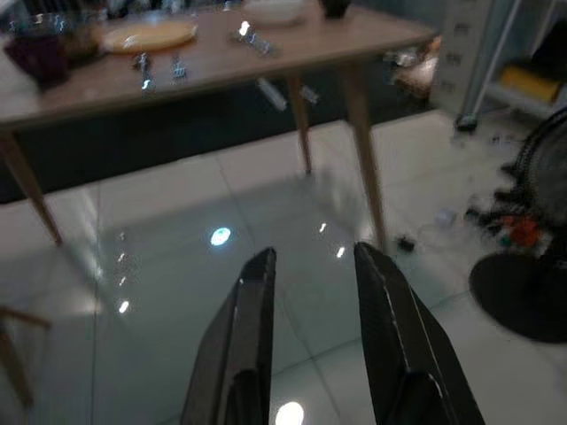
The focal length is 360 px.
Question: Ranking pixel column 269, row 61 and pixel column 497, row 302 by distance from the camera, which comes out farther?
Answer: Pixel column 497, row 302.

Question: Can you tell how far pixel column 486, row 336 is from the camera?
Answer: 94.0 centimetres.

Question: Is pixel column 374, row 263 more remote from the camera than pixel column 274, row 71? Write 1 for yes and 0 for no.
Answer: 0

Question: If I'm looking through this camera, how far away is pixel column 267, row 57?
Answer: 70.5 centimetres.

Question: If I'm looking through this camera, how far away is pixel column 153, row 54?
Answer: 76.4 centimetres.

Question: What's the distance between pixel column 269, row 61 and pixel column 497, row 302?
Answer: 87.8 centimetres.

